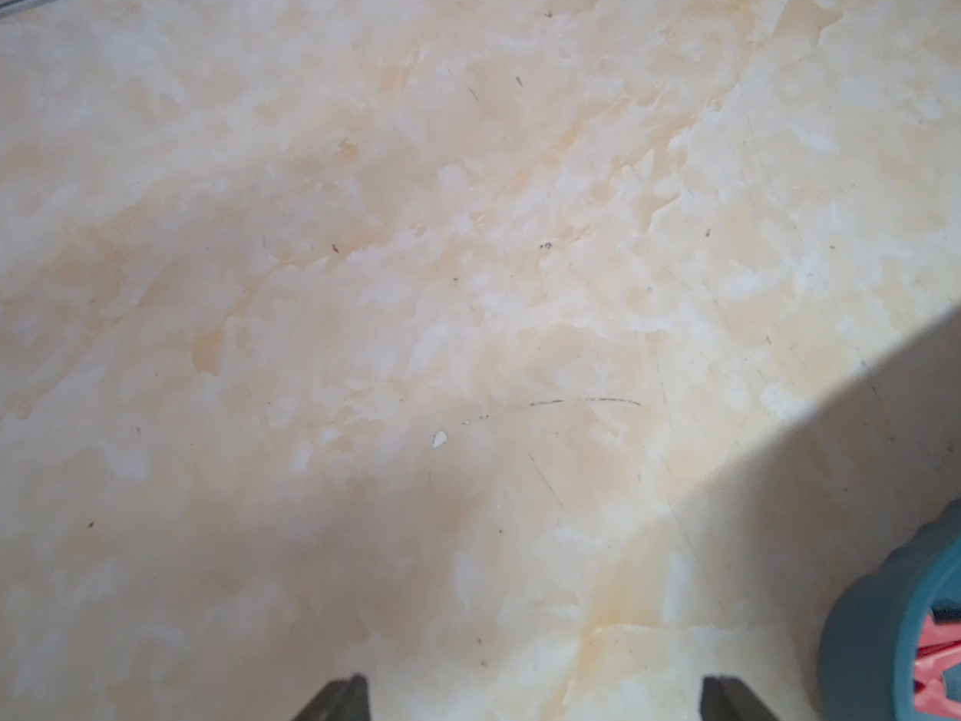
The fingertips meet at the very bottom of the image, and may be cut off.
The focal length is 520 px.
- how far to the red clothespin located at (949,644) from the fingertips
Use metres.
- Looks like 0.179 m.
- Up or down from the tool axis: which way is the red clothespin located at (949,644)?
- You'd move down.
